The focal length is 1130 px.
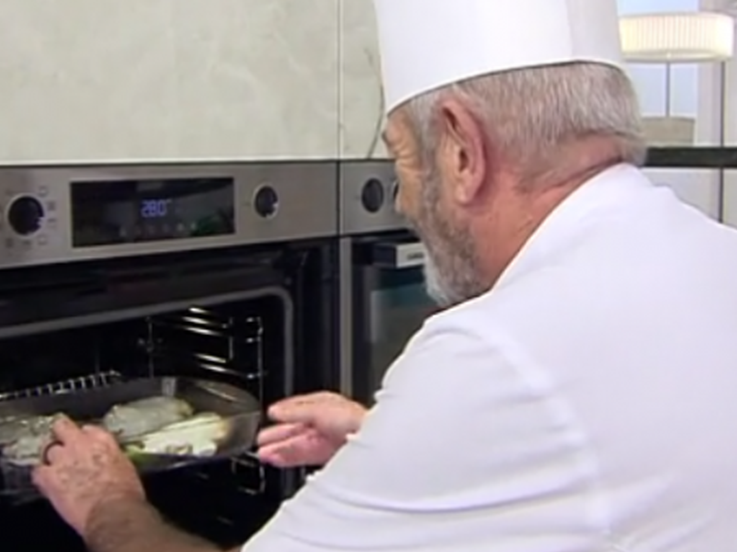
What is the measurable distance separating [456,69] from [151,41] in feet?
1.17

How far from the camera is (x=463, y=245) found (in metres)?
1.04

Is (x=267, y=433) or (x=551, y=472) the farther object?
(x=267, y=433)

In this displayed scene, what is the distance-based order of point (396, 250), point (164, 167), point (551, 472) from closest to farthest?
point (551, 472)
point (164, 167)
point (396, 250)

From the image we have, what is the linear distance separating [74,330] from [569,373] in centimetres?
71

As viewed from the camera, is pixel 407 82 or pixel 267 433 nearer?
pixel 407 82

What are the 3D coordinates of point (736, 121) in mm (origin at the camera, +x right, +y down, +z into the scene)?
(1193, -500, 3720)

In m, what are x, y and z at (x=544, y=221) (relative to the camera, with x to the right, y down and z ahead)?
(0.15, -0.05, 0.97)

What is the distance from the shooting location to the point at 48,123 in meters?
1.09

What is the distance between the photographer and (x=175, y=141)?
122cm

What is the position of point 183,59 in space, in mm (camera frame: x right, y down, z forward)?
(-198, -232, 1218)

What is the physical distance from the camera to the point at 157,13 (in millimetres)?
1188

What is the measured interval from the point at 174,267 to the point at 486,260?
383 mm

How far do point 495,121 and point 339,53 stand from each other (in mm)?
480

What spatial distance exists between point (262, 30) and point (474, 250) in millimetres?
438

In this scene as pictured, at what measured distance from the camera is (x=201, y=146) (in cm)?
124

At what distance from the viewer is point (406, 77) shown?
3.47 ft

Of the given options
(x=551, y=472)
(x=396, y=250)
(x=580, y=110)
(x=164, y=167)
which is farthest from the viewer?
(x=396, y=250)

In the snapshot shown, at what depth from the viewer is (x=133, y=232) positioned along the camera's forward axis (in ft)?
3.88

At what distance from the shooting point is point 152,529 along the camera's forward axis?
105 cm

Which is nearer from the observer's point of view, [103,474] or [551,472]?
[551,472]

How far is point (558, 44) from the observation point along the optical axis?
998mm

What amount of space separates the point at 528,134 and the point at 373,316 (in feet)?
1.80
